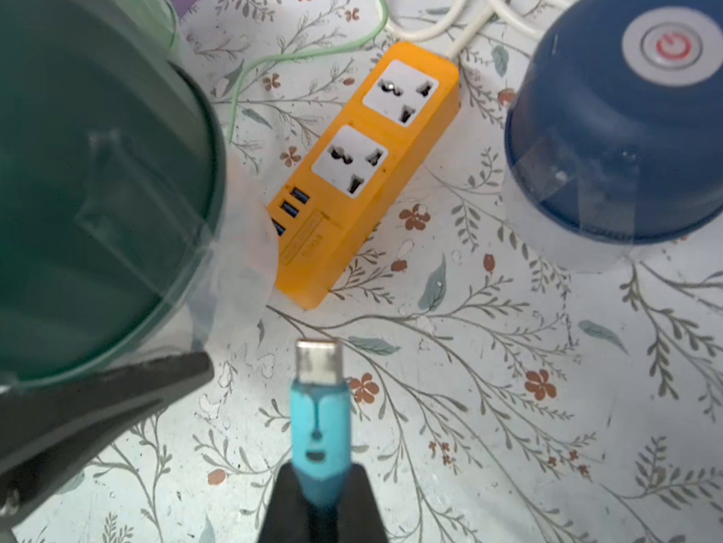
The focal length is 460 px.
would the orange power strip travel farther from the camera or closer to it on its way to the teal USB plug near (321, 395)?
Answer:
closer
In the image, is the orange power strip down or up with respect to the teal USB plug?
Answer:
up
